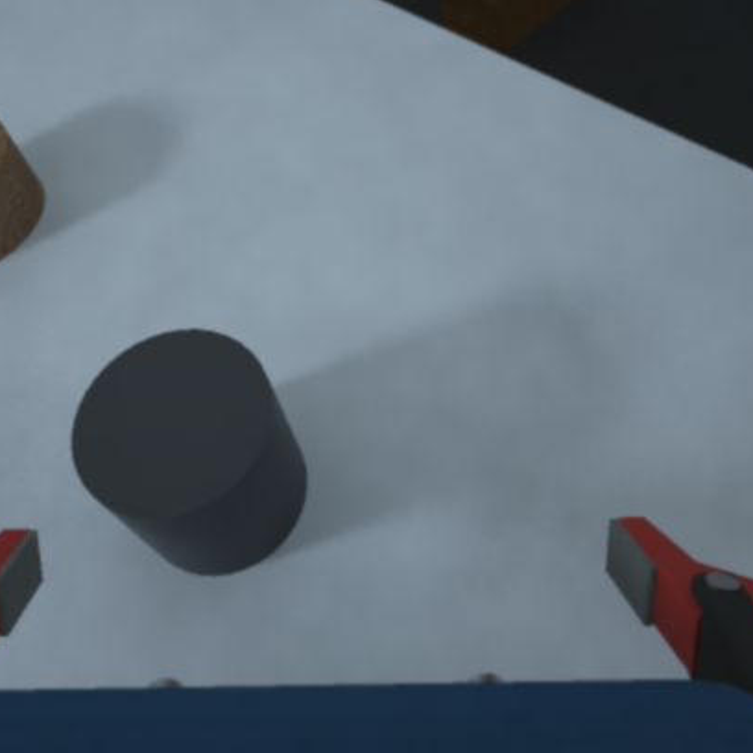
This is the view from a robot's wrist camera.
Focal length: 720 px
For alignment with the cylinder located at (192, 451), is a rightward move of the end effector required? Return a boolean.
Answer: false
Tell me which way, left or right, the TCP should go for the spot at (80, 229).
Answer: left
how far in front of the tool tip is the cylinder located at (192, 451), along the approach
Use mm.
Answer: 12 mm
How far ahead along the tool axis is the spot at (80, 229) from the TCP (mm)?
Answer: 123 mm
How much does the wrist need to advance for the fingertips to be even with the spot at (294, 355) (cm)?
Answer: 7.1 cm
